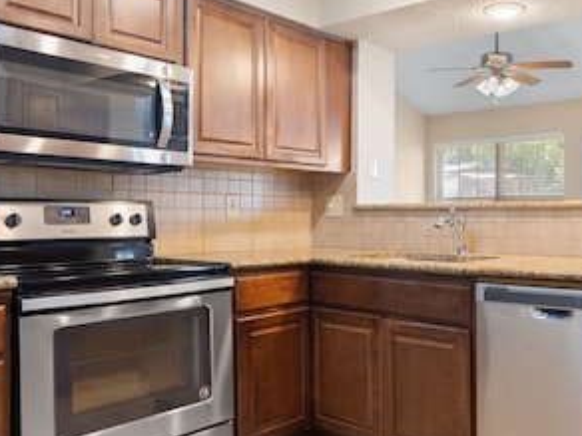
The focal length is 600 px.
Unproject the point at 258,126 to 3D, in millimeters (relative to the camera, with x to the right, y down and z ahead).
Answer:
(-141, -452, 3041)

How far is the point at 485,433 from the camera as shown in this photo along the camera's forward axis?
84.6 inches

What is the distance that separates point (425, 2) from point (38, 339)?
2.05 m

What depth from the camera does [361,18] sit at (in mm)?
3050

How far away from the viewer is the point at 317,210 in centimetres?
368

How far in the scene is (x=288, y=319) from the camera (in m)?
2.78

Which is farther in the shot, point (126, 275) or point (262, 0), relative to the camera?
point (262, 0)

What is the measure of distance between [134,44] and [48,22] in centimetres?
32

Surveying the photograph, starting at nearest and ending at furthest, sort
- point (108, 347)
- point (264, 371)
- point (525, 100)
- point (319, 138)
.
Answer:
1. point (108, 347)
2. point (264, 371)
3. point (319, 138)
4. point (525, 100)

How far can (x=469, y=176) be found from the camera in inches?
293

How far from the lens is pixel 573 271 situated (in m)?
1.90

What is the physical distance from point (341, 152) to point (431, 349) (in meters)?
1.43

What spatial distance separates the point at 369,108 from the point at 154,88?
1369 millimetres

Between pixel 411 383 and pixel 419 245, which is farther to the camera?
pixel 419 245

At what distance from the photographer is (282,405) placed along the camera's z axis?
2.75m

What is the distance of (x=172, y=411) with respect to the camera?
7.72 ft

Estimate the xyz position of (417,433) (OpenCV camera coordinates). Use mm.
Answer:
(519, 873, 2408)

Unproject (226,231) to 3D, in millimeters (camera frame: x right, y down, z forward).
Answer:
(-315, 70, 3326)

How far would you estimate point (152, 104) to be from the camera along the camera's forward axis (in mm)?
2601

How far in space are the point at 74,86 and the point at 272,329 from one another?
1236 mm

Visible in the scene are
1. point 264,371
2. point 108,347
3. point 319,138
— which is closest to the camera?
point 108,347

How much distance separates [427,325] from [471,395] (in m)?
0.32
